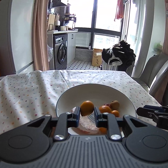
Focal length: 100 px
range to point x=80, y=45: 271cm.
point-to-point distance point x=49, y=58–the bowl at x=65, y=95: 132cm.
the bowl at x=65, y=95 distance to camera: 27cm.
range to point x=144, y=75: 107cm.
